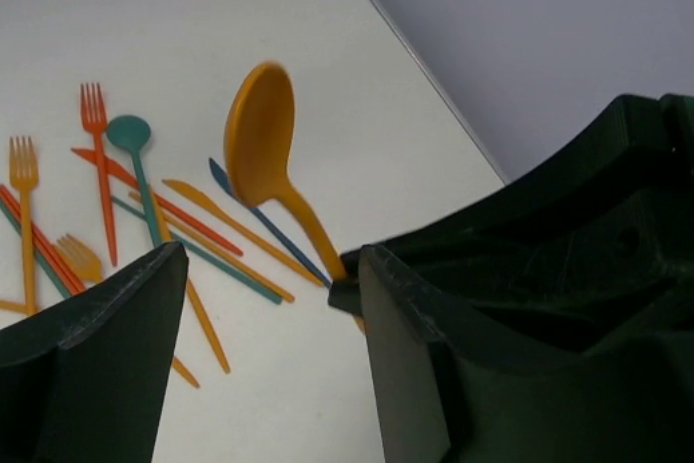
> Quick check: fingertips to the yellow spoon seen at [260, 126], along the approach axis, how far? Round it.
3 centimeters
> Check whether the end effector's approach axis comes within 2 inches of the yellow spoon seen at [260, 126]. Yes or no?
yes
